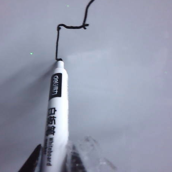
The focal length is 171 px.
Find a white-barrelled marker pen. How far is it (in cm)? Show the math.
Location: (55, 115)
Endpoints: (47, 115), (68, 118)
Apparent size = √((68 − 47)² + (118 − 115)²) = 21 px
Actual size ≈ 1.3 cm
Depth = focal length × actual size ÷ apparent size = 171 × 1.3 ÷ 21 = 10.6 cm
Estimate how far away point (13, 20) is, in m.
0.15
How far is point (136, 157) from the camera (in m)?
0.20
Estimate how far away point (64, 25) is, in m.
0.14
